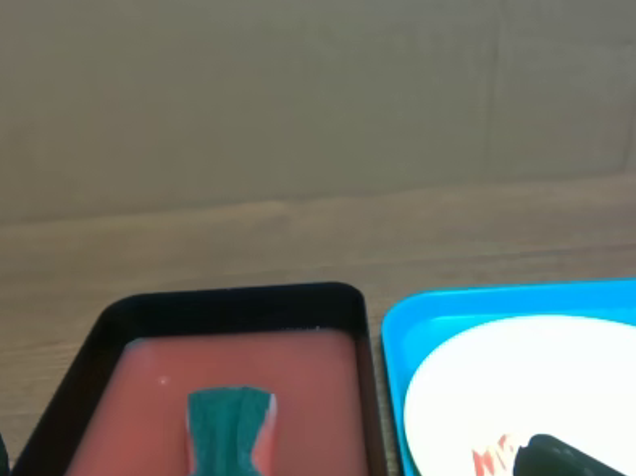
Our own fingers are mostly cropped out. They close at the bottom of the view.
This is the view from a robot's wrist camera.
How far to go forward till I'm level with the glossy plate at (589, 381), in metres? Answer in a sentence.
Ignoring sideways offset, the glossy plate at (589, 381) is ahead of the fingertips along the gripper's axis by 0.176 m.
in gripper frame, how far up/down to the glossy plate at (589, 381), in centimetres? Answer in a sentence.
The up/down move of the end effector in its own frame that lines it up with the glossy plate at (589, 381) is 12.0 cm down.
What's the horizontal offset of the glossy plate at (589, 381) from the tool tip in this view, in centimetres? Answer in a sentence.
The arm's lateral step to align the jaws with the glossy plate at (589, 381) is 19.2 cm to the right.
